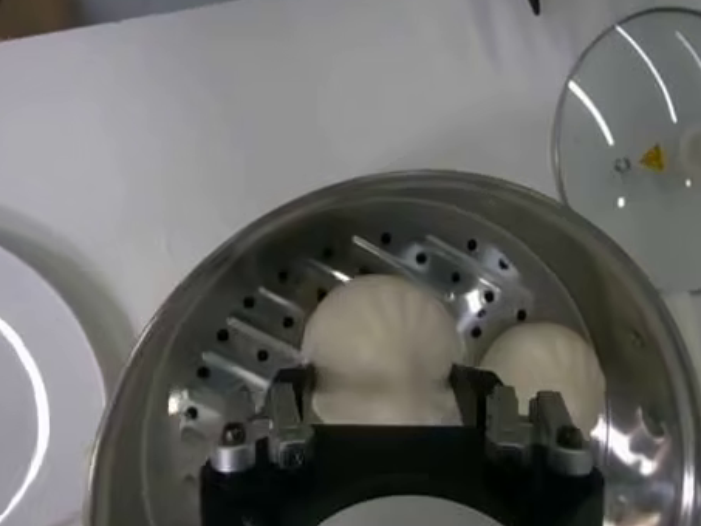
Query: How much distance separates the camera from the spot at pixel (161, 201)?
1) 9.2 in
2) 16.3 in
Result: 2
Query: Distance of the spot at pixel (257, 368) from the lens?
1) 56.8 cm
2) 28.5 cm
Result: 2
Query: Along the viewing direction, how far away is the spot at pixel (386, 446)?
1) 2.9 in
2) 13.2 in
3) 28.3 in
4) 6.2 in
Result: 4
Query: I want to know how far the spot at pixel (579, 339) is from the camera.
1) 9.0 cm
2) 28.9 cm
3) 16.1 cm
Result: 2
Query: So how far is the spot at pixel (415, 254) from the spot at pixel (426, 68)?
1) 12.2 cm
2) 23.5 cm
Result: 2
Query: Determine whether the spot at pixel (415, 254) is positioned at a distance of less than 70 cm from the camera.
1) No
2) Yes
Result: 2
